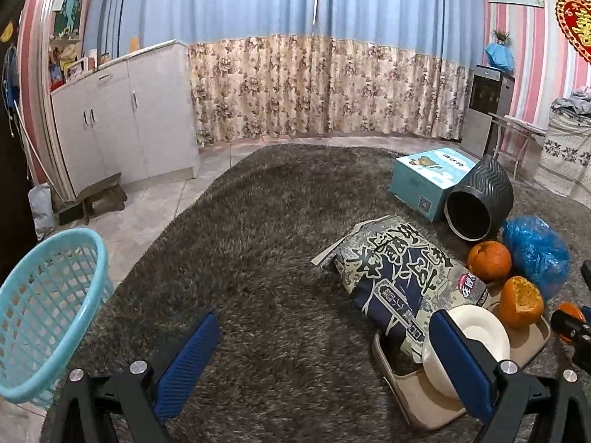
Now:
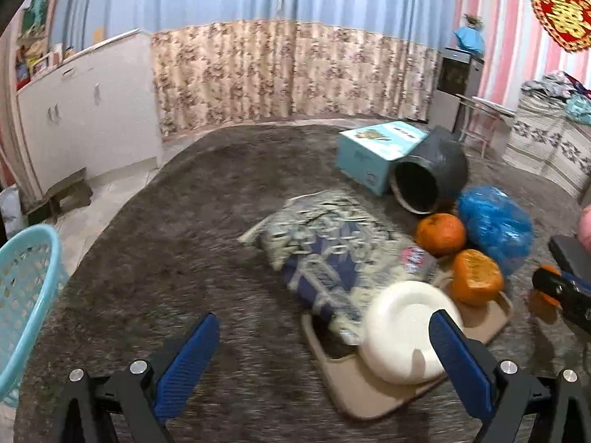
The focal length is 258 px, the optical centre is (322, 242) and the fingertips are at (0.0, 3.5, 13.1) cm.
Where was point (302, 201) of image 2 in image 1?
[369, 227]
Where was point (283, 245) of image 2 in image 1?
[356, 269]
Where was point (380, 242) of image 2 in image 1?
[440, 268]
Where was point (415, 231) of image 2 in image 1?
[467, 257]
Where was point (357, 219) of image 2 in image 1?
[420, 246]
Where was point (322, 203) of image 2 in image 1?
[388, 230]
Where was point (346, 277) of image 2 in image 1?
[413, 301]
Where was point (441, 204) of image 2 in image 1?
[489, 232]
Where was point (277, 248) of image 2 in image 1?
[351, 272]
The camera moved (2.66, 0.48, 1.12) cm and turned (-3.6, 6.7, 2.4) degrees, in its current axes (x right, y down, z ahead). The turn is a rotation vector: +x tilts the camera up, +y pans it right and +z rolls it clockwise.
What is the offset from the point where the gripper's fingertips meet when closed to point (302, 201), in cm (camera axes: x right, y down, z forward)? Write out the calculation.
Same point in image 1: (369, 227)
Lens distortion: small
Without the rotation = (369, 227) rotated by (3.6, -6.7, -2.4) degrees = (338, 210)
Parallax in x = 338 - 302 = 36 px
Pixels from centre = 338 - 322 = 16 px
Depth = (focal length * move right - pixels from centre * move ahead) / parallax = (258 * 2.66 - 16 * 1.12) / 36 = (686.28 - 17.92) / 36 = 668.36 / 36 = 18.6 cm
Right of the camera = (x - centre x) * depth / focal length = (302 - 322) * 18.6 / 258 = -1.4 cm
Down from the camera = (y - centre y) * depth / focal length = (201 - 242) * 18.6 / 258 = -3.0 cm
Offset = (right, down, depth) - fingertips = (-1.4, -3.0, 18.6) - (0.0, 3.5, 13.1) = (-1.4, -6.5, 5.5) cm
If I closed now, would that point be between the fingertips? no
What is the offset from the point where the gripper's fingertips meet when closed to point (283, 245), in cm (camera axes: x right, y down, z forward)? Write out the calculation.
Same point in image 1: (356, 269)
Lens distortion: small
Without the rotation = (356, 269) rotated by (3.6, -6.7, -2.4) degrees = (326, 252)
Parallax in x = 326 - 283 = 43 px
Pixels from centre = 326 - 322 = 4 px
Depth = (focal length * move right - pixels from centre * move ahead) / parallax = (258 * 2.66 - 4 * 1.12) / 43 = (686.28 - 4.48) / 43 = 681.8 / 43 = 15.9 cm
Right of the camera = (x - centre x) * depth / focal length = (283 - 322) * 15.9 / 258 = -2.4 cm
Down from the camera = (y - centre y) * depth / focal length = (245 - 242) * 15.9 / 258 = 0.2 cm
Offset = (right, down, depth) - fingertips = (-2.4, 0.2, 15.9) - (0.0, 3.5, 13.1) = (-2.4, -3.3, 2.8) cm
If I closed now, would that point be between the fingertips? no
